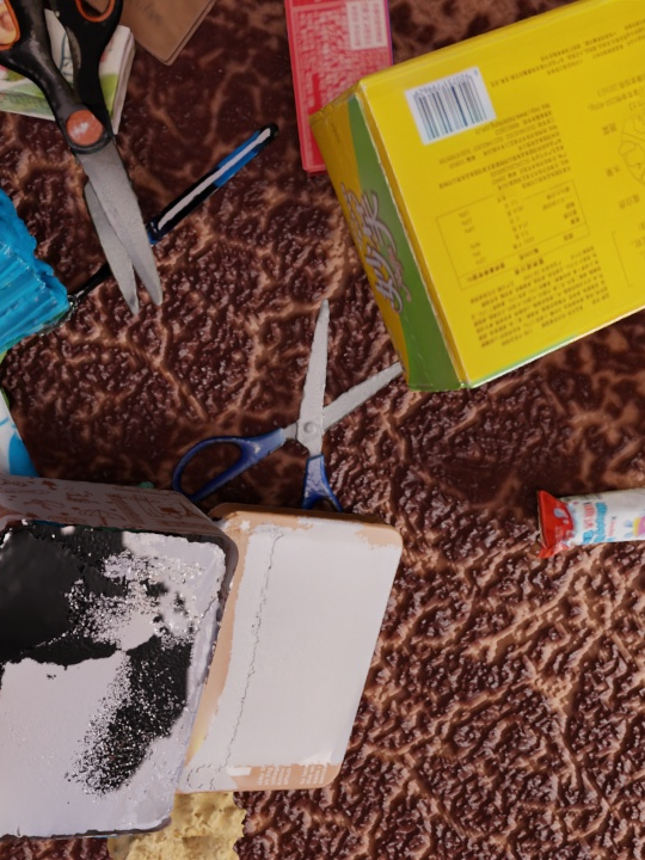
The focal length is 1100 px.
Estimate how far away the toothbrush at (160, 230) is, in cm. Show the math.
Edge pixels: (69, 303), (277, 126)
Actual size across the view ≈ 16.0 cm
Size in the image = √((277 − 69)² + (303 − 126)²) = 273 px
Depth = focal length × actual size ÷ size in the image = 1100 × 16.0 ÷ 273 = 64.5 cm
